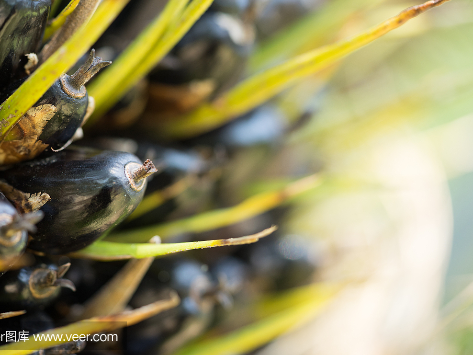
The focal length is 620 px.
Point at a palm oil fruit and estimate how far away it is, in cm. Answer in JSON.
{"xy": [81, 194], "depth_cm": 16.1}
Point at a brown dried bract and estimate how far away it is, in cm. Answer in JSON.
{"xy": [25, 137], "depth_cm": 16.4}
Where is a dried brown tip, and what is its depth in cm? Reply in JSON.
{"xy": [87, 70], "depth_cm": 15.8}
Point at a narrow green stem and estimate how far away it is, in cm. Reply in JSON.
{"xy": [283, 77], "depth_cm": 19.9}
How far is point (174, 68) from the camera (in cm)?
23.1
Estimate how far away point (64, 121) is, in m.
0.163
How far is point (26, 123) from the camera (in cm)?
16.2
